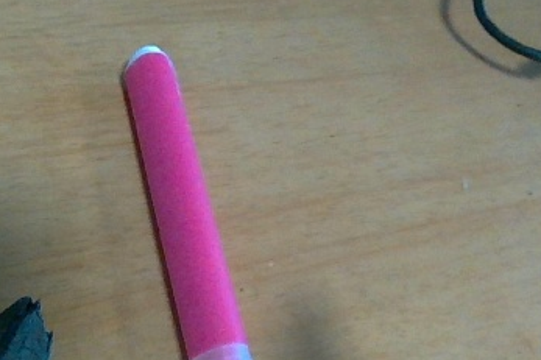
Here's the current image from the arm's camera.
Prompt: I want to know the distance between the gripper fingertips and the marker at (201, 279).
Response: 5.6 cm.

